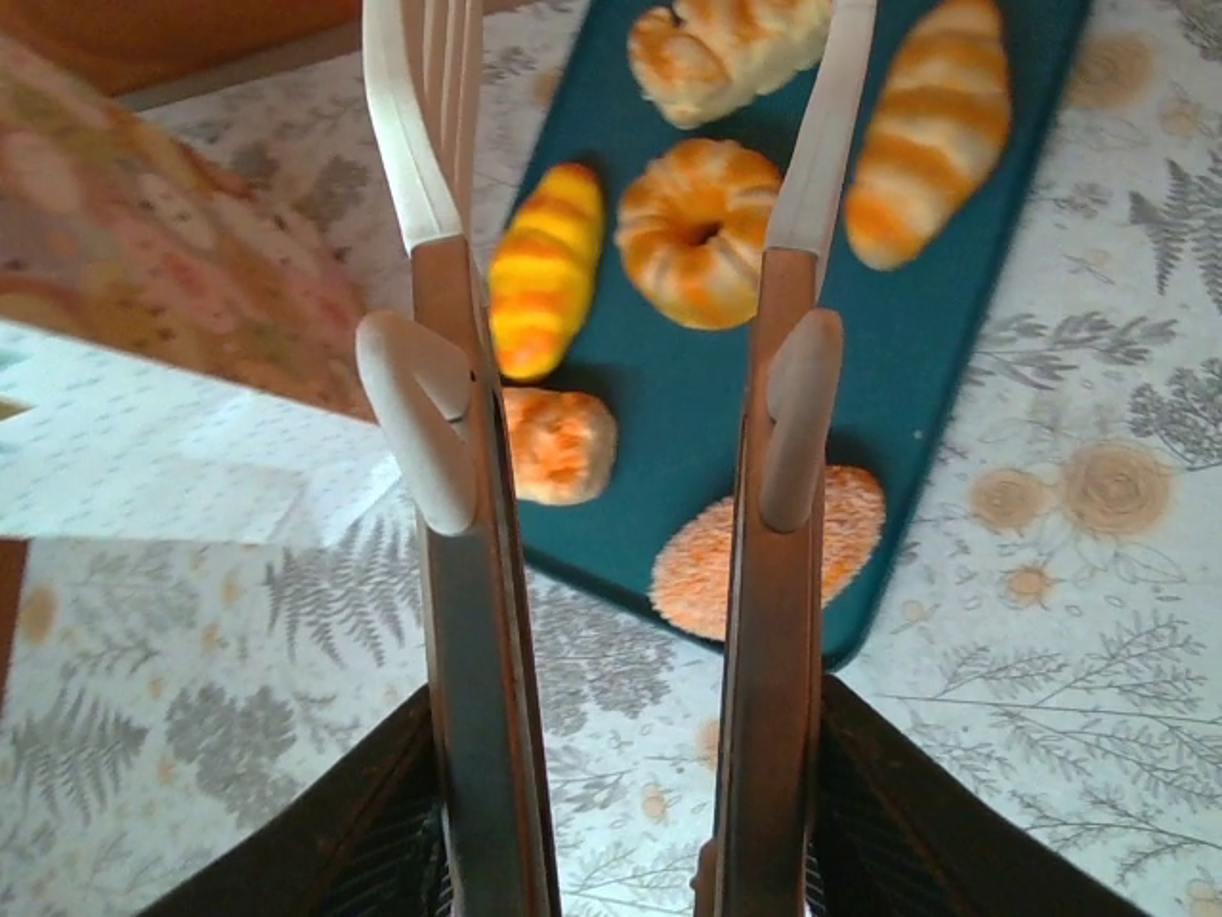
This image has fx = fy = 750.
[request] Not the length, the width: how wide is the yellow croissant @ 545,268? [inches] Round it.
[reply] Approximately 2 inches.
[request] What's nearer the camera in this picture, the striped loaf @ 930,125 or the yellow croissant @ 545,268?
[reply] The striped loaf.
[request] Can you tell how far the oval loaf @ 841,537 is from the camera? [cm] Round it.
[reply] Approximately 32 centimetres.
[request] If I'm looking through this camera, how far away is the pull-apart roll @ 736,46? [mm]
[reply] Approximately 368 millimetres.
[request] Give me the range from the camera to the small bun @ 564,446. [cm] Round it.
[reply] Approximately 37 centimetres.
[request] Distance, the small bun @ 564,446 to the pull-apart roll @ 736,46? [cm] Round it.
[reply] Approximately 22 centimetres.
